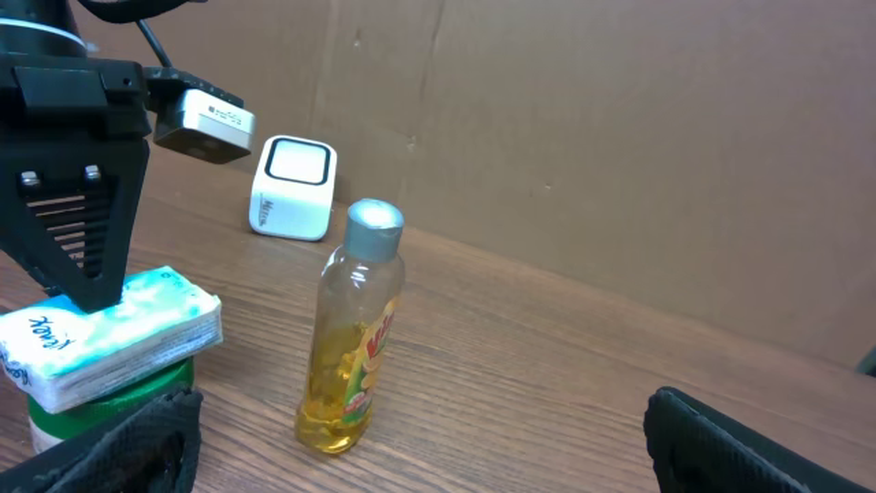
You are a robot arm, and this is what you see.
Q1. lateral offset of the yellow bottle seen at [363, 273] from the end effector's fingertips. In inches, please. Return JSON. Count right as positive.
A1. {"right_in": -1.5}

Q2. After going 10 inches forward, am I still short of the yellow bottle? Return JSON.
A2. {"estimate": false}

